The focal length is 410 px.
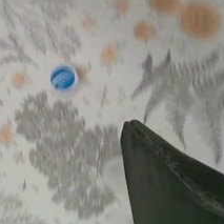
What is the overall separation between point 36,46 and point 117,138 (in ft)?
0.41

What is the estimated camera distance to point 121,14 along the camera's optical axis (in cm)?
42.9

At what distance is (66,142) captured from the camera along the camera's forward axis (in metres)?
0.40

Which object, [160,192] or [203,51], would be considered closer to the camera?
[160,192]

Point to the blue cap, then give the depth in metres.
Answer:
[63, 77], 0.401 metres

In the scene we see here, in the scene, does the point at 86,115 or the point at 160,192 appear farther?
the point at 86,115

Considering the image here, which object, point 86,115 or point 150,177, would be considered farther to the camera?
point 86,115

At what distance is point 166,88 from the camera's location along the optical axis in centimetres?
41.1

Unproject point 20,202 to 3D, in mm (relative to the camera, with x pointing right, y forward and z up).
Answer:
(-87, 393, -86)

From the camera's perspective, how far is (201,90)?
41.0 cm

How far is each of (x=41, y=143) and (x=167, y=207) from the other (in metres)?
0.32

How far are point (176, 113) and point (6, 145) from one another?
167mm

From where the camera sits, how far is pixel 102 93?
41.2cm

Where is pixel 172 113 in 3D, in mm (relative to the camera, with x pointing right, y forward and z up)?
(56, 406, 0)

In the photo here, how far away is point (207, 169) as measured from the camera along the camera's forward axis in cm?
10.0

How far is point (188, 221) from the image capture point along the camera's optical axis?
82 mm

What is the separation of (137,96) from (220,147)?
0.289 feet

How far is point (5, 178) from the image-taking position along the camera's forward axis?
0.40 m
